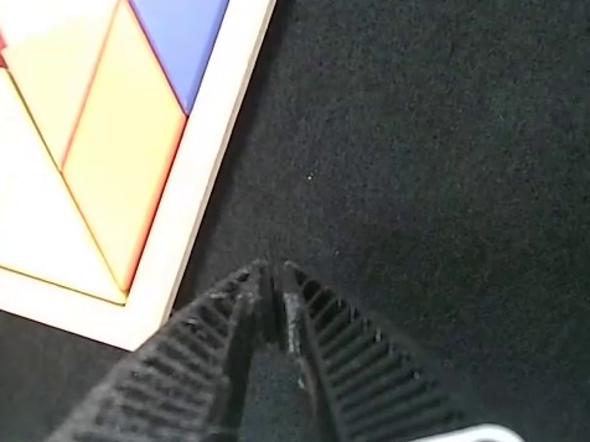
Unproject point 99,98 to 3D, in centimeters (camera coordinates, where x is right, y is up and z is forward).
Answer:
(-5.2, 3.3, 15.4)

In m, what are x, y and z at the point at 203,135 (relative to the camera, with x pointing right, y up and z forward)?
(-0.025, 0.023, 0.153)

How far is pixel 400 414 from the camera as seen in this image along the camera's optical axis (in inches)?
3.45

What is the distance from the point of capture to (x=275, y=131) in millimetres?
155

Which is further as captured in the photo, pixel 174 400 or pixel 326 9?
pixel 326 9

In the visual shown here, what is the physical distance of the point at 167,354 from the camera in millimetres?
104

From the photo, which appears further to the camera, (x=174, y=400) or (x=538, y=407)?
(x=538, y=407)

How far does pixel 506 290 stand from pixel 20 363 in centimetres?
13.4

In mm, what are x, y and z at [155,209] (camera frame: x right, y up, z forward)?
(-37, 3, 154)

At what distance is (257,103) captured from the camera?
15.5 cm

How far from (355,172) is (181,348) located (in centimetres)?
7.2

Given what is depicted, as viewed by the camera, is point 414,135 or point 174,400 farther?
point 414,135

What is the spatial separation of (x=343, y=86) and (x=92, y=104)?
0.068m

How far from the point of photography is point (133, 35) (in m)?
0.154

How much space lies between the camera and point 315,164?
6.09 inches

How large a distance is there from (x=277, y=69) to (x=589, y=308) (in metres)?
0.110

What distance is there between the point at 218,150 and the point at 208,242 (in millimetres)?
25

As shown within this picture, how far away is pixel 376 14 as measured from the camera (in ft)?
0.507

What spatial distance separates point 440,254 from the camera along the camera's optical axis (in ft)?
0.504

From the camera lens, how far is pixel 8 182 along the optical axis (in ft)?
0.508

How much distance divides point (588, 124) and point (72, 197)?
0.144 meters
